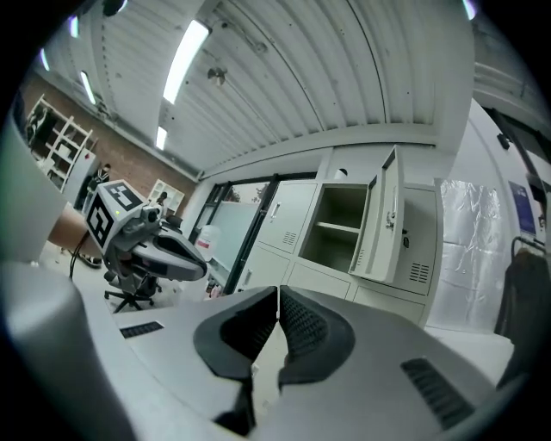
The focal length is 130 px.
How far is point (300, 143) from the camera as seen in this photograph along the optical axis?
1.628m

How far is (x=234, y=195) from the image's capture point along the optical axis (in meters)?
3.069

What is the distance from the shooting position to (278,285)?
2.007ft

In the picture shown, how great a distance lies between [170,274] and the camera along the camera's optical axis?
0.451 feet

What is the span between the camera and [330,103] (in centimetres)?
106.1

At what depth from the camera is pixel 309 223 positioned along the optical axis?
2.153ft

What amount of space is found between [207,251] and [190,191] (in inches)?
150.79

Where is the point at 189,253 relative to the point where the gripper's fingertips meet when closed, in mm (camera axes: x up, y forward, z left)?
(5, 66, 126)

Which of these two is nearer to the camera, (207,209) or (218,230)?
(218,230)

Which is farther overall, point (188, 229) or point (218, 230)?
point (188, 229)

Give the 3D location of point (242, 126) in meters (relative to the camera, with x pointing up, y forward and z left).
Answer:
(1.539, 1.795, 0.579)

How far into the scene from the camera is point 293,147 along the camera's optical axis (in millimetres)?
1691

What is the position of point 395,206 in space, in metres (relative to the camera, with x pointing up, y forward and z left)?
(0.041, 0.282, -0.317)

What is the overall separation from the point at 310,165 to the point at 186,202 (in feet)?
15.014

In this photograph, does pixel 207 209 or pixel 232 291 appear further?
pixel 207 209

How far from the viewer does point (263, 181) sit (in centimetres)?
253.8

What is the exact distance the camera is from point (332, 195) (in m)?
0.775

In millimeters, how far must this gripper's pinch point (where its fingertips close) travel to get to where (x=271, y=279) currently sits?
601

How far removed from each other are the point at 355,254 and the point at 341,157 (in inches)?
48.70

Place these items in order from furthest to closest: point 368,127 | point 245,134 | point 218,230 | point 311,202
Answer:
point 245,134 → point 218,230 → point 368,127 → point 311,202

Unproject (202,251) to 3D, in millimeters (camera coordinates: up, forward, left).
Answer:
(-399, 1600, 1019)

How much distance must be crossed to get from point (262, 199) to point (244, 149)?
1159 millimetres

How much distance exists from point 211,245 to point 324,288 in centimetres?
160.7

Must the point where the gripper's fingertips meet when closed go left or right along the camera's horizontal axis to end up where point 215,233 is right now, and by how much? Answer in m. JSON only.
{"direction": "left", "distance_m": 0.850}

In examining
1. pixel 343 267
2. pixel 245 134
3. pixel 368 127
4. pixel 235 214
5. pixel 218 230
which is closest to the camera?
pixel 343 267

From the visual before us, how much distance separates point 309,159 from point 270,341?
73.94 inches

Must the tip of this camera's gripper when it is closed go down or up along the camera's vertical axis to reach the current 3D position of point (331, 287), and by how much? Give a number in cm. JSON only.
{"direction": "down", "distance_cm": 21.2}
